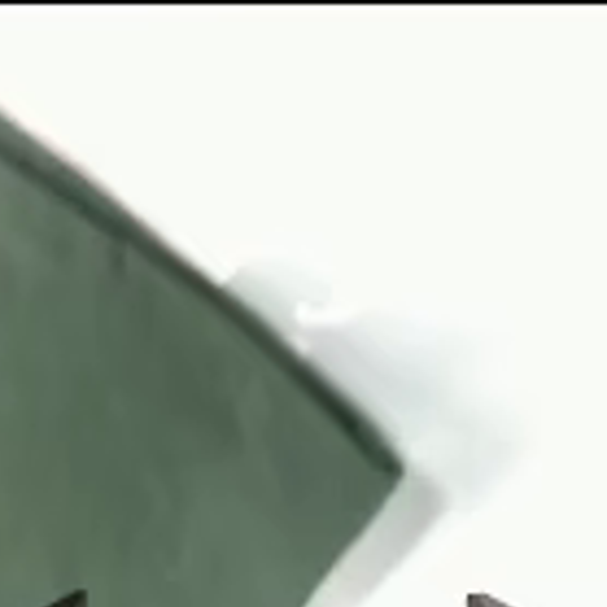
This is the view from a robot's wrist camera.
### Which has the larger depth value, the spot at pixel (408, 521) or the spot at pixel (600, 307)?
The spot at pixel (408, 521).

### Now determine: the spot at pixel (63, 491) or the spot at pixel (351, 286), which is farther from the camera?
The spot at pixel (63, 491).

### So how far away from us is the spot at pixel (369, 596) in this picture, in m?
Approximately 0.240 metres.

